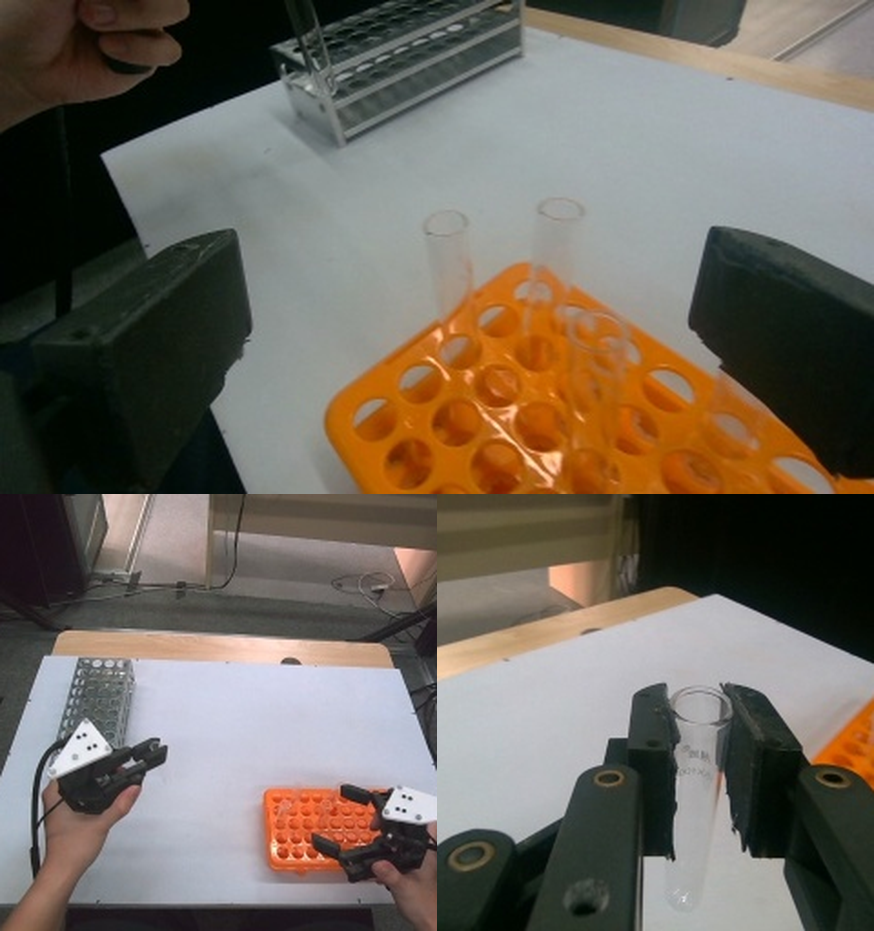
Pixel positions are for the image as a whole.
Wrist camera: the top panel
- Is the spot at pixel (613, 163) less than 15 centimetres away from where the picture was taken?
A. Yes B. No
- B
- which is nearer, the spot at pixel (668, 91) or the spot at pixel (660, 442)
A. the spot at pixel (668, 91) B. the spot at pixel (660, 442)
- B
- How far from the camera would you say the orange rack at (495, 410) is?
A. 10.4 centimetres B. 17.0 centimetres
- B
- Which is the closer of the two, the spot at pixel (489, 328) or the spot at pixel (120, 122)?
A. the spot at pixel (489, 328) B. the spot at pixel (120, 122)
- A
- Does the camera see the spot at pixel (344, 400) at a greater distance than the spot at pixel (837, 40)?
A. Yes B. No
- B
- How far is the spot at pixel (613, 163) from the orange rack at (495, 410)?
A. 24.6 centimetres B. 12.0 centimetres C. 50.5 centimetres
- A
